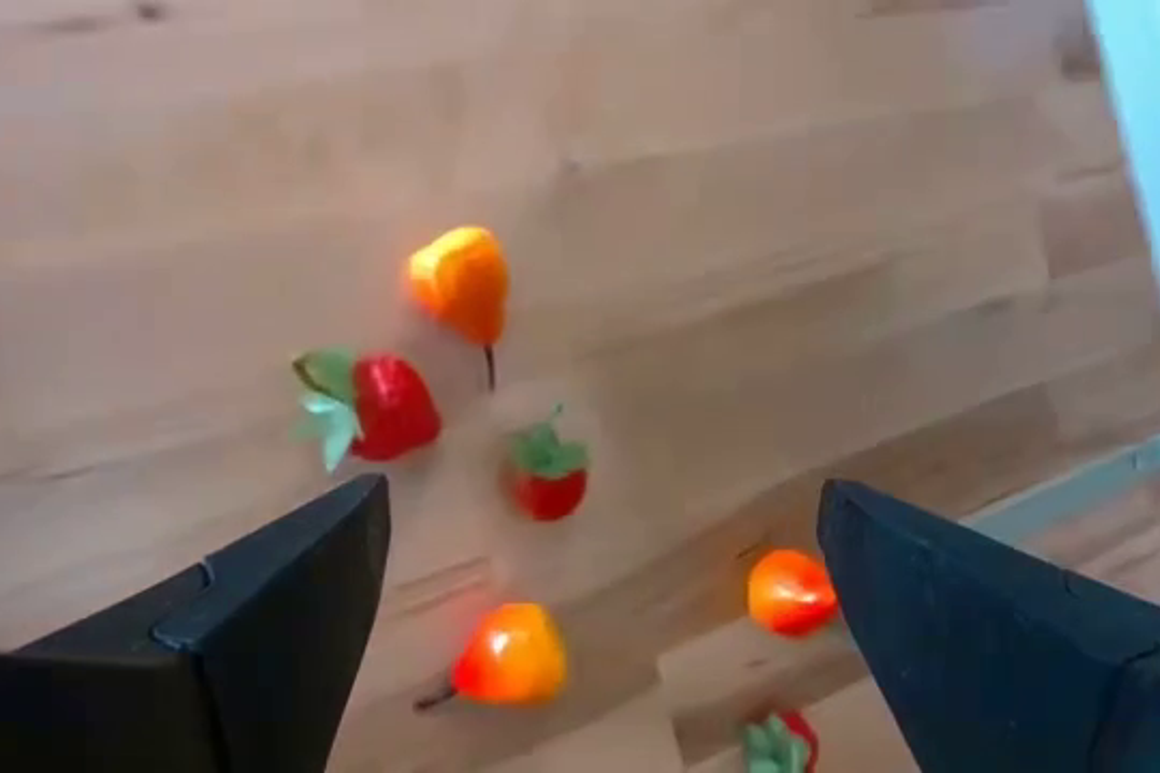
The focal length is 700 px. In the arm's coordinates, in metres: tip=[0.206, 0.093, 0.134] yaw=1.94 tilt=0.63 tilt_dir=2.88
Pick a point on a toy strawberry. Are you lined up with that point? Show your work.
Toy strawberry: at (368, 400)
Going straight down, the gripper lands at: (413, 503)
Offset right in the picture ≈ -0.019 m
Offset up in the picture ≈ 0.030 m
Picture right, in the arm's axes = (cos(yaw), sin(yaw)) = (cos(1.94), sin(1.94)) = (-0.361, 0.933)
Picture up, in the arm's axes = (-sin(yaw), cos(yaw)) = (-0.933, -0.361)
Move = offset right × picture right + offset up × picture up = -0.019 × (-0.361, 0.933) + 0.030 × (-0.933, -0.361) = (-0.021, -0.029) m
Target = tip + move = (0.206, 0.093) + (-0.021, -0.029) = (0.185, 0.064) m
Length of the move = √((-0.021)² + (-0.029)²) = 0.036 m
Lined up (within 0.02 m)? 0.036 ≥ 0.02, so no
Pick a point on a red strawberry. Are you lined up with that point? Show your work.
Red strawberry: at (548, 475)
Going straight down, the gripper lands at: (413, 503)
Offset right in the picture ≈ 0.039 m
Offset up in the picture ≈ 0.009 m
Picture right, in the arm's axes = (cos(yaw), sin(yaw)) = (cos(1.94), sin(1.94)) = (-0.361, 0.933)
Picture up, in the arm's axes = (-sin(yaw), cos(yaw)) = (-0.933, -0.361)
Move = offset right × picture right + offset up × picture up = 0.039 × (-0.361, 0.933) + 0.009 × (-0.933, -0.361) = (-0.022, 0.033) m
Target = tip + move = (0.206, 0.093) + (-0.022, 0.033) = (0.184, 0.126) m
Length of the move = √((-0.022)² + 0.033²) = 0.040 m
Lined up (within 0.02 m)? 0.040 ≥ 0.02, so no
